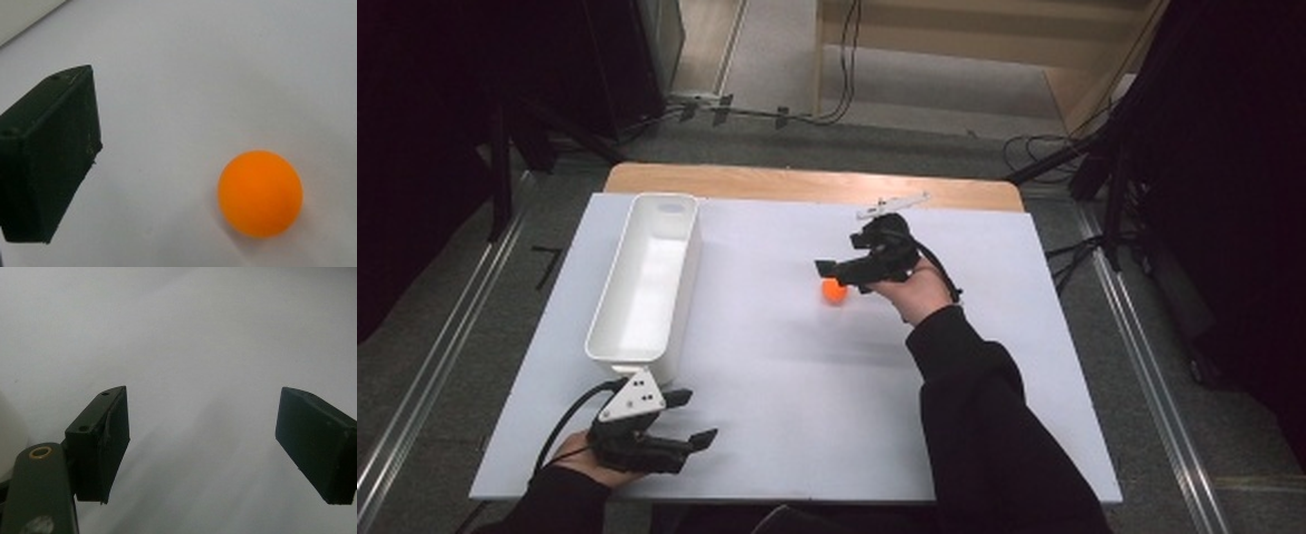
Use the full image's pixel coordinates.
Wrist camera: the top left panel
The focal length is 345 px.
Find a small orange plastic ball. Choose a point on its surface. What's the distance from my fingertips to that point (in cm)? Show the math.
Where the fingertips would meet: pixel (234, 111), depth ≈ 11.2 cm
Small orange plastic ball: pixel (261, 193), depth ≈ 15.5 cm
Forward = object depth − fingertip depth = 15.5 − 11.2 = 4.3 cm
Right of the fingertips ≈ 1.5 cm
Down from the fingertips ≈ 3.9 cm
Straight-line distance = √(forward² + right² + down²) = √(4.3² + 1.5² + 3.9²) = 6.0 cm
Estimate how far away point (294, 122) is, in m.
0.203
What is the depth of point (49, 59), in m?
0.260
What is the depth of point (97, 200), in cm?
19.8
